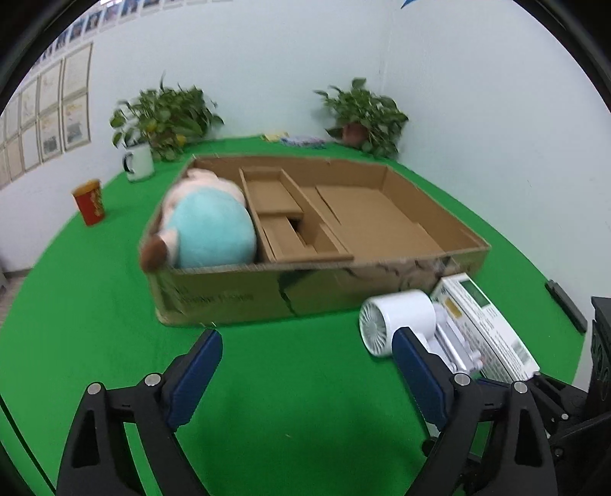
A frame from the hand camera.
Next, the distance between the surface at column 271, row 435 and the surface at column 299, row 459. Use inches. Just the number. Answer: 1.2
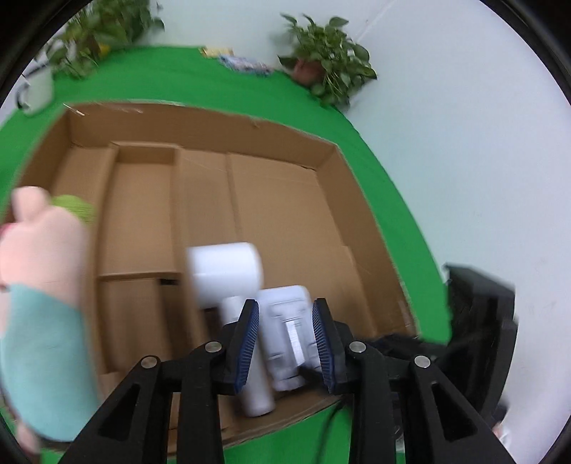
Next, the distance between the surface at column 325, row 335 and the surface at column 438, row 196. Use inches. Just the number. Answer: 28.5
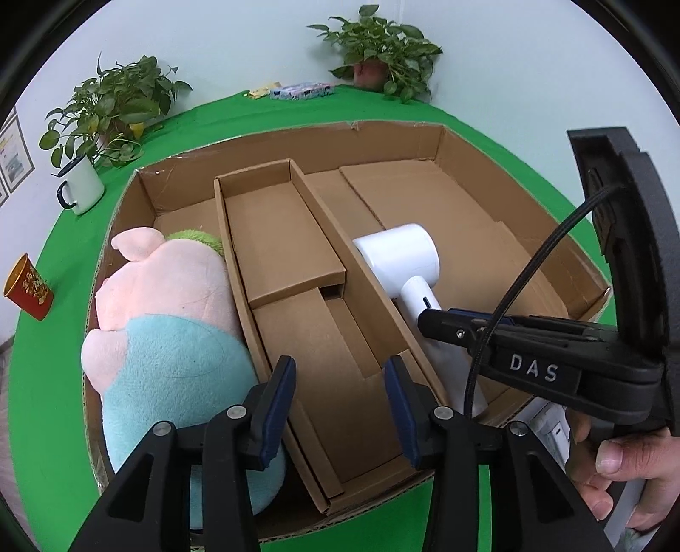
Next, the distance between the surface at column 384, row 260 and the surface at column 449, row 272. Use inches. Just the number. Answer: 4.3
